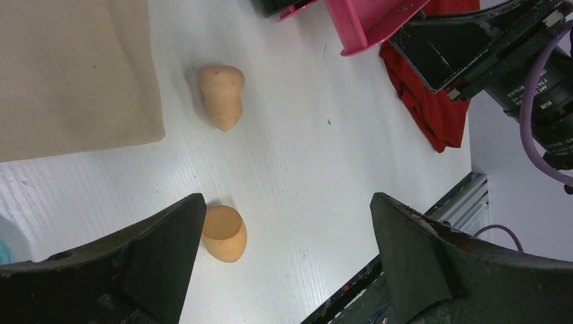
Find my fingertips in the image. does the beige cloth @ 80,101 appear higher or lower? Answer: Higher.
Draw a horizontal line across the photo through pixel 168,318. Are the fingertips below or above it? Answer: Above.
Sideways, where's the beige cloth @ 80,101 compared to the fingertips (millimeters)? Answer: Left 139 millimetres.
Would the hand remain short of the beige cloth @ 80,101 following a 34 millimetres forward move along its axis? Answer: Yes.
